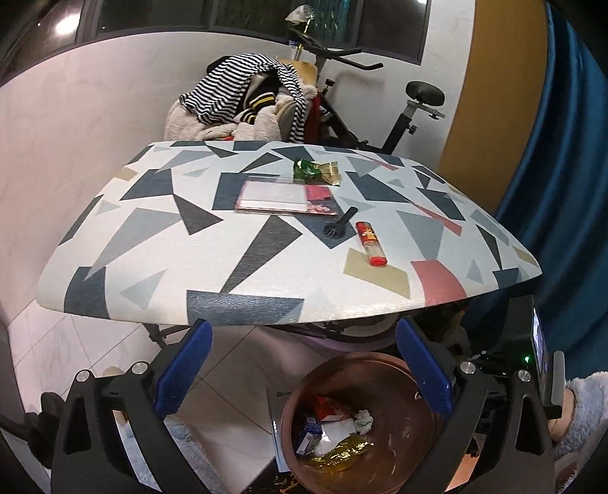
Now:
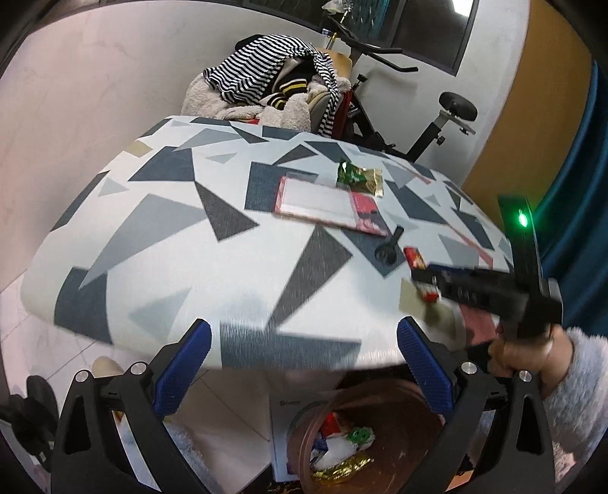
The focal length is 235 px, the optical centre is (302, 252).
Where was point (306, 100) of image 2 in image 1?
[274, 112]
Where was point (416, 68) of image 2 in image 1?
[381, 64]
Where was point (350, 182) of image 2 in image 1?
[305, 176]
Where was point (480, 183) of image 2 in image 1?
[452, 162]
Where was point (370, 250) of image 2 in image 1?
[319, 228]
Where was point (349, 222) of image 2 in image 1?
[301, 208]
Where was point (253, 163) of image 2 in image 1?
[222, 174]
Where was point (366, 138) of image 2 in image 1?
[342, 139]
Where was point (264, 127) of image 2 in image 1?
[236, 142]
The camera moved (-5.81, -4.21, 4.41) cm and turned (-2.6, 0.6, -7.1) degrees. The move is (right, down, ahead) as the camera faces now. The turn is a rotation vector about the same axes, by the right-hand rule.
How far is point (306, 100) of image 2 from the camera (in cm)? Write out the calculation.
In image 1: (274, 112)
Lens distortion: too large to triangulate
Depth ≈ 65.7 cm
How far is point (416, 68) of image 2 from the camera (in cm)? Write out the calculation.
In image 1: (381, 64)
Lens distortion: too large to triangulate
Depth ≈ 89.1 cm
